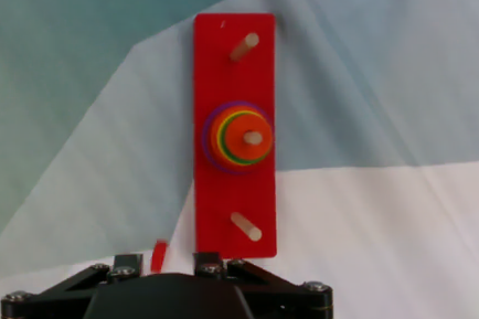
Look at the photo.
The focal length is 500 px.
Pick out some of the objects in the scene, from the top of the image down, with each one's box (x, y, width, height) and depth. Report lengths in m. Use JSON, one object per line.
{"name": "red wooden peg board", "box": [193, 13, 84, 245], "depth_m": 0.359}
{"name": "colorful stacking ring", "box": [203, 103, 71, 70], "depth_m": 0.323}
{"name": "small red plastic piece", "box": [150, 240, 18, 34], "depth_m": 0.362}

